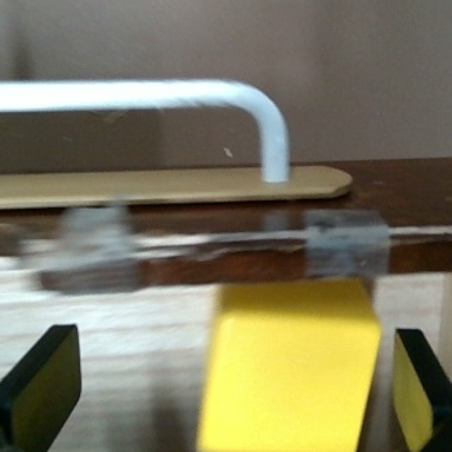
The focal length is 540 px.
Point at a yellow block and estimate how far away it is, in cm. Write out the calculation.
Pixel: (288, 389)
Endpoints: (206, 363), (373, 376)
Span in the image = sqrt((373 - 206)^2 + (376 - 363)^2) = 168 px
Actual span ≈ 5.3 cm
Depth = focal length * actual span / span in the image = 540 * 5.3 / 168 = 17.0 cm
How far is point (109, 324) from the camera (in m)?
0.20
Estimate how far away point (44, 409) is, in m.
0.13
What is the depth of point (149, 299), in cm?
20.2
